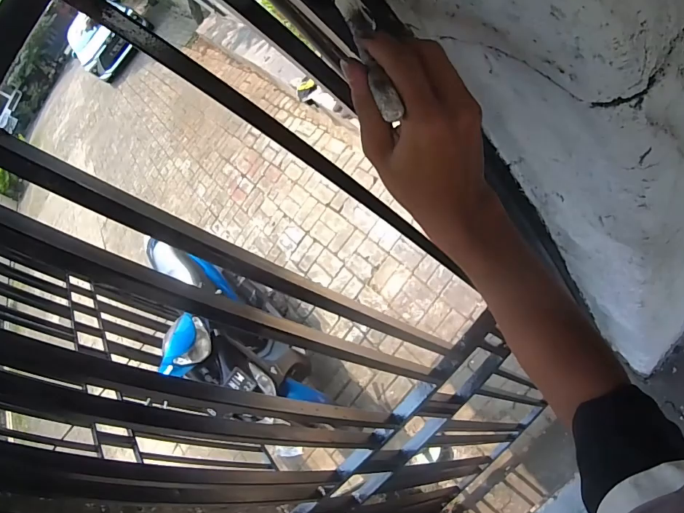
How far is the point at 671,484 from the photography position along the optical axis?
0.190 meters

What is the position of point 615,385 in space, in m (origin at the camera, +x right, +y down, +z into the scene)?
(0.226, 0.106, 0.310)

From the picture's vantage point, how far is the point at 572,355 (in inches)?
12.23

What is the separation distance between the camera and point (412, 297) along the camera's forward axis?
2432 mm

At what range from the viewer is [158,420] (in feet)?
6.245

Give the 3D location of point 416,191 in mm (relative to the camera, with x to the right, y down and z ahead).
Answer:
(46, -40, 275)

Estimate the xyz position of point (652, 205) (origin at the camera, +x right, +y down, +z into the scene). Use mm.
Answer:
(296, -51, 350)

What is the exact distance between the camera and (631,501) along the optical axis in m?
0.203

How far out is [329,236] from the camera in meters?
2.936

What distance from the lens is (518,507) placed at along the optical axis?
1.685 metres

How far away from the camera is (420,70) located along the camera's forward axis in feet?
0.787

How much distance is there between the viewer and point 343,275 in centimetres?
275.5
